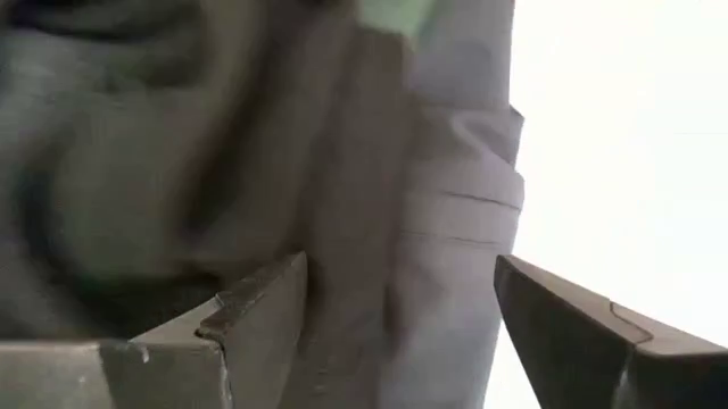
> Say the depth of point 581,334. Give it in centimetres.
Around 6.9cm.
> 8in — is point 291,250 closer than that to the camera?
Yes.
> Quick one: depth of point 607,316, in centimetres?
Estimated at 6.7cm.
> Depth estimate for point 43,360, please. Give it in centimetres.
About 3.5cm.
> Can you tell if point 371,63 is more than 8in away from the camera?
No.
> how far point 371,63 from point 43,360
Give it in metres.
Looks like 0.105m.
